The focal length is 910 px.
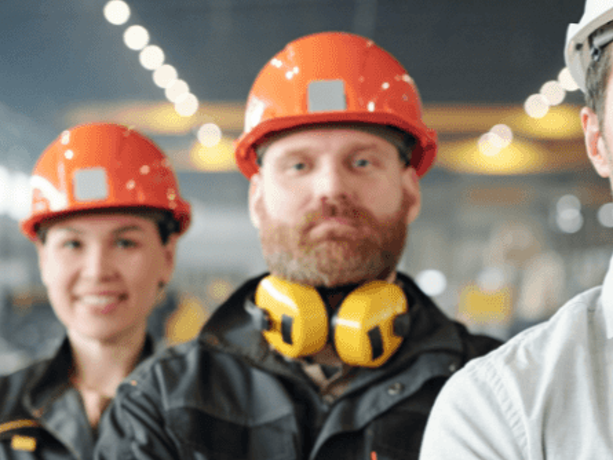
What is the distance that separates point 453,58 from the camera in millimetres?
15717

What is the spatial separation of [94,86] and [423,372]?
53.3 feet

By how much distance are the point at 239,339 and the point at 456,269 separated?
17.6 metres

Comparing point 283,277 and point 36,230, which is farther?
point 36,230

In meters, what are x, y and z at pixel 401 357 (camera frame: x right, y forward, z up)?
(0.19, 1.80, -0.25)

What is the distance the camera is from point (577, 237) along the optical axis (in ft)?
26.6

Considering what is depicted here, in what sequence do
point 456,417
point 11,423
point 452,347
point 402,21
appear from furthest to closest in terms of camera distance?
point 402,21, point 11,423, point 452,347, point 456,417

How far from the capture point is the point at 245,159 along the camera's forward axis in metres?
2.17

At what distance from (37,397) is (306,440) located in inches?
32.0

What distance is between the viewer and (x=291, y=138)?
1.92 metres

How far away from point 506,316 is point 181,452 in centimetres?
615

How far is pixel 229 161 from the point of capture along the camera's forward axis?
64.8 feet

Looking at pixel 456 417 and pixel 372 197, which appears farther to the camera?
pixel 372 197

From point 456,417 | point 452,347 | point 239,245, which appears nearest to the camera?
point 456,417

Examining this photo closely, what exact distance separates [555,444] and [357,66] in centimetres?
94

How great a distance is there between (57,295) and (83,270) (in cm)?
10

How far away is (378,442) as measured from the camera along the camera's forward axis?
170cm

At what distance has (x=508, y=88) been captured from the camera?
1738 centimetres

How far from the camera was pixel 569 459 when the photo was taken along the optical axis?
1.32 m

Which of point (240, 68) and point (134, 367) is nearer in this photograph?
point (134, 367)

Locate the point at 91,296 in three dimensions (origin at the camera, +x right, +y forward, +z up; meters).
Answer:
(-0.54, 2.29, -0.17)

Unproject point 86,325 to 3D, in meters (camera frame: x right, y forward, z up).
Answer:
(-0.55, 2.29, -0.24)

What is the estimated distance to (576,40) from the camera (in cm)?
162
